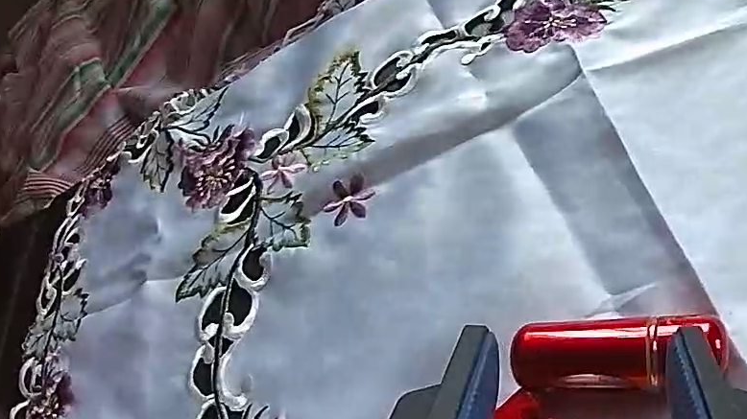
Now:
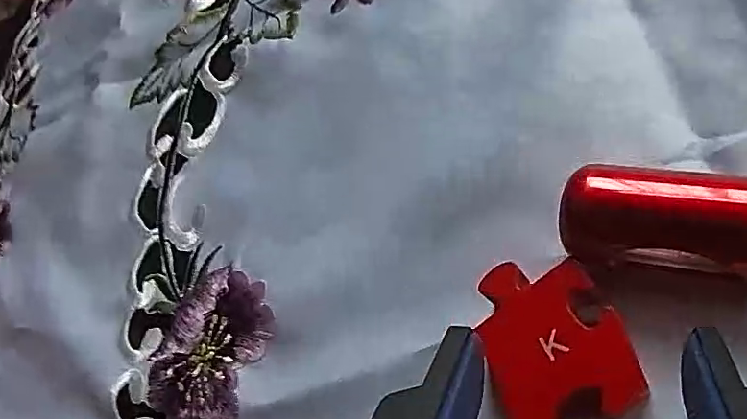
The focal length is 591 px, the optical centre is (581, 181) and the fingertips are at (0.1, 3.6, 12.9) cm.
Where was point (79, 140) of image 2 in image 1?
[132, 326]
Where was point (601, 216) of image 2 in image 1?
[539, 357]
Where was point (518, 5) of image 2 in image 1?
[473, 210]
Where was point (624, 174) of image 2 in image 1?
[555, 326]
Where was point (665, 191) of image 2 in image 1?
[584, 334]
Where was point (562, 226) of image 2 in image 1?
[512, 368]
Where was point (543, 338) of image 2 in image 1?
out of view
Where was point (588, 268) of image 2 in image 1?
[533, 395]
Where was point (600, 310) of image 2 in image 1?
out of view
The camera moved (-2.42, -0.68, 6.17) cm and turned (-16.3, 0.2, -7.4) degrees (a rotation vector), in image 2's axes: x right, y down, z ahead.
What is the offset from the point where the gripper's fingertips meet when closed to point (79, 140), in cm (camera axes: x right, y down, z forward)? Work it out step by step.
Same point in image 1: (132, 326)
Lens distortion: too large to triangulate
Estimated depth ~ 20.0 cm
Right of the camera ~ -23.3 cm
Down from the camera ~ -1.9 cm
Offset = (right, down, depth) - fingertips = (-23.3, -1.9, 20.0) - (0.1, 3.6, 12.9) = (-23.4, -5.5, 7.1) cm
Is that point where the fingertips would close? no
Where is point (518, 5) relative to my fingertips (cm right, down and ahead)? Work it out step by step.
Same point in image 1: (473, 210)
Lens distortion: small
Corrected for the turn = (473, 210) rotated by (16.3, -0.2, 7.4) degrees = (476, 25)
Disparity in x = 476 - 518 = -42 px
Pixels from centre = 476 - 581 = -105 px
Depth = (focal length * move right - pixels from centre * move ahead) / disparity = (591 * (-2.42) - (-105) * 6.17) / (-42) = (-1430.22 - (-647.85)) / (-42) = -782.37 / (-42) = 18.6 cm
Right of the camera ~ -2.1 cm
Down from the camera ~ -5.8 cm
Offset = (right, down, depth) - fingertips = (-2.1, -5.8, 18.6) - (0.1, 3.6, 12.9) = (-2.2, -9.4, 5.7) cm
Is that point where the fingertips would close? no
